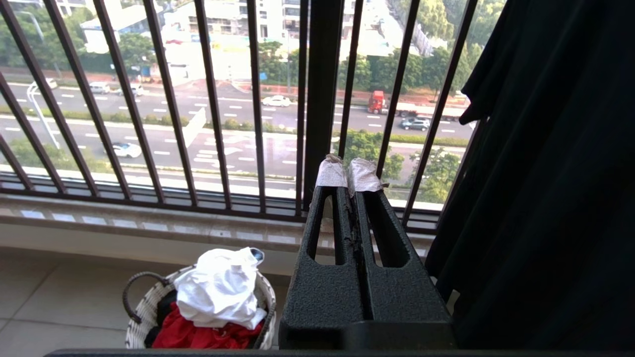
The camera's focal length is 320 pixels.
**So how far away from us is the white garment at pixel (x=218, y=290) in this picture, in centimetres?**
About 81.1 centimetres.

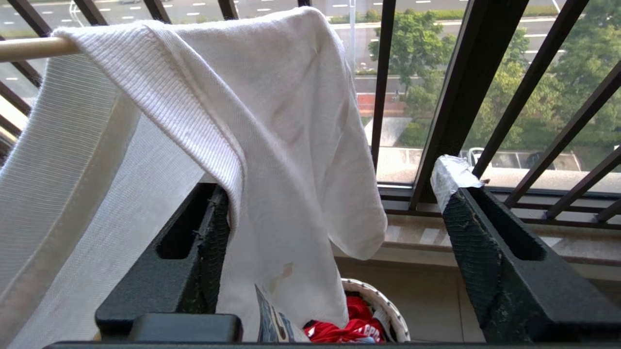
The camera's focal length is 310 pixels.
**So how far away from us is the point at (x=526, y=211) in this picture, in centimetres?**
About 91.9 centimetres.

